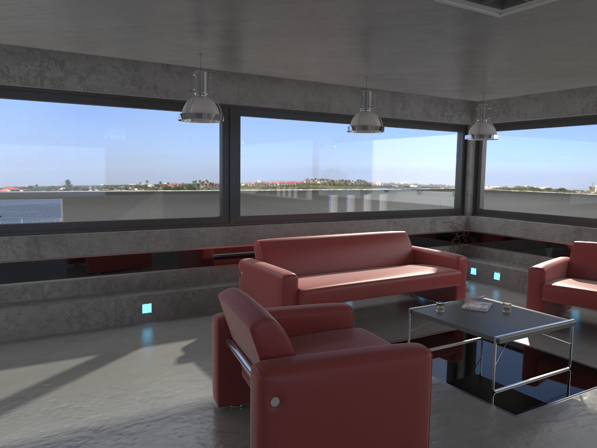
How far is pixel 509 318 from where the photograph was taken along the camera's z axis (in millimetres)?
4466

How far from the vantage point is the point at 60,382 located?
4.02 meters

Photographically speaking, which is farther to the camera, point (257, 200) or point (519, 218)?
point (519, 218)

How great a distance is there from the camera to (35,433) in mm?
3245

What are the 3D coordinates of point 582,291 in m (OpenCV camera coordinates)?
(2.87, 0.68, 5.21)

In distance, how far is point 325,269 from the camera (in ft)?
20.0

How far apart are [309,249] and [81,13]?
355 cm

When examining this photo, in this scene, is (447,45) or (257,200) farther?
(257,200)

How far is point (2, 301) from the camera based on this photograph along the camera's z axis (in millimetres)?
5197

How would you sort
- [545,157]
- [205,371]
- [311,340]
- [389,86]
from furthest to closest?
[545,157]
[389,86]
[205,371]
[311,340]

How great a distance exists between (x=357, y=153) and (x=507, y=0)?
14.6 ft

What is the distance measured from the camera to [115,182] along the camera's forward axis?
580 cm

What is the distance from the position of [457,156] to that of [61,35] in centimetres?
644

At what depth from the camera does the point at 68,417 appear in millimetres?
3449

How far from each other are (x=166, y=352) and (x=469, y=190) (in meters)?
5.83

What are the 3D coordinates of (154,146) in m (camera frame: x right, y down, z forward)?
(-1.66, -0.89, 5.98)

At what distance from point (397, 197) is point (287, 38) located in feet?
14.8

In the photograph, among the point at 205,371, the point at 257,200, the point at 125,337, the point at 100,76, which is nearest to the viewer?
the point at 205,371

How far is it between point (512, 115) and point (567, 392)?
16.3 feet

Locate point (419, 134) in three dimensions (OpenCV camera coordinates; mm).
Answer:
(1890, -1398, 8079)

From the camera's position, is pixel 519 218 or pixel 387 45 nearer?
pixel 387 45

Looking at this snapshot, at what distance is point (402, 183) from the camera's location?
26.2 feet

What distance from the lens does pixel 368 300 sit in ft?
22.2
